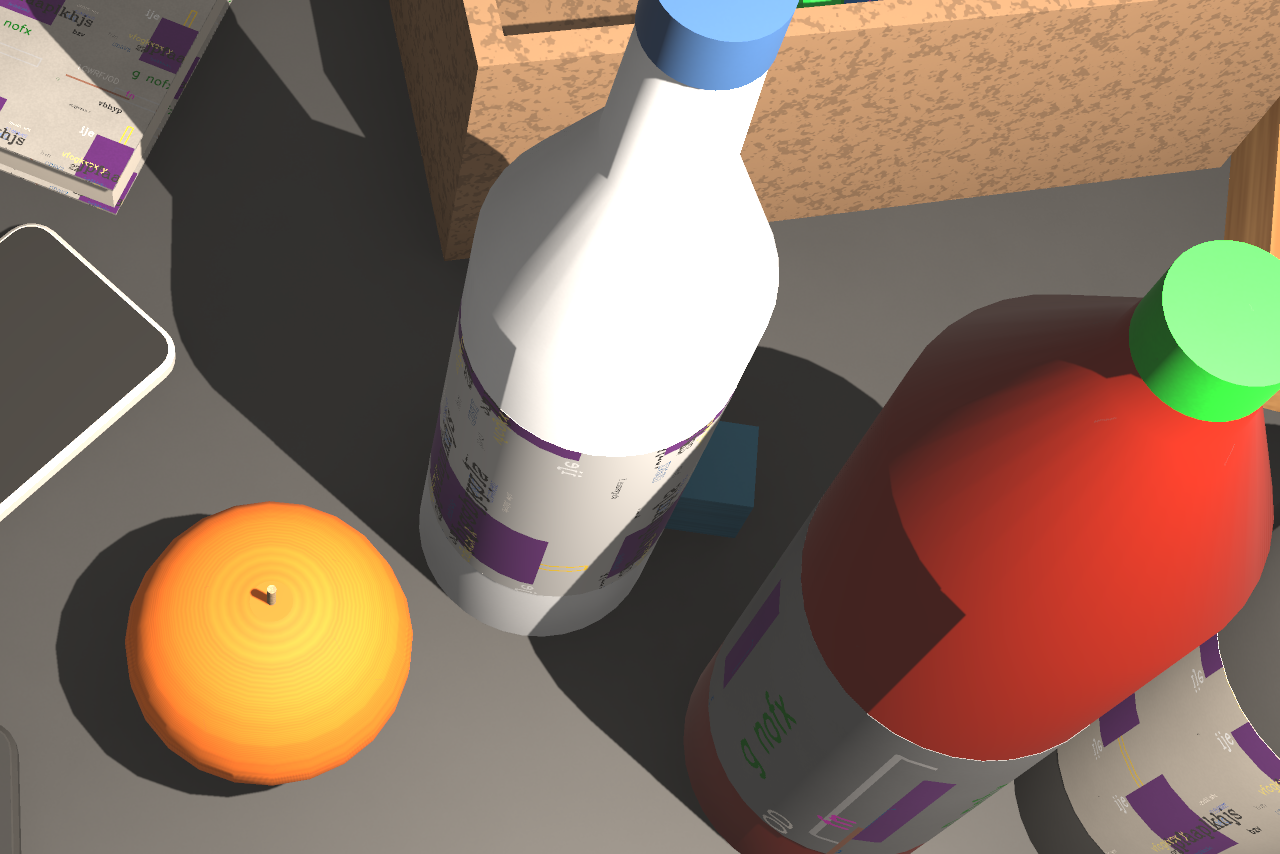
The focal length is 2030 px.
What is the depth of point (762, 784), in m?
0.579
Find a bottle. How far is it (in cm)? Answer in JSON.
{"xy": [999, 561], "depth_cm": 41.6}
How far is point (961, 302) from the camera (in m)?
0.728
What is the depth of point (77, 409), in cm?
64.6
